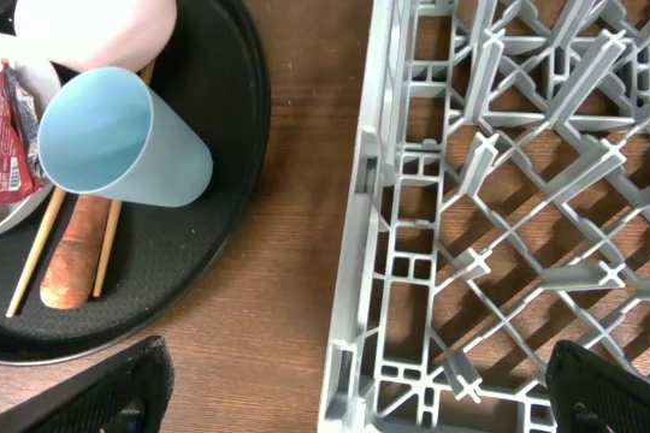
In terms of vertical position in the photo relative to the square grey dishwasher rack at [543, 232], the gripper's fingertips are further down.
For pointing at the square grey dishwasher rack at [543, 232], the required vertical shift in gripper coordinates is down.
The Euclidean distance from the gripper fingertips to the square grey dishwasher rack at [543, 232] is 203 mm.
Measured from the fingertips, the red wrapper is 357 mm away.
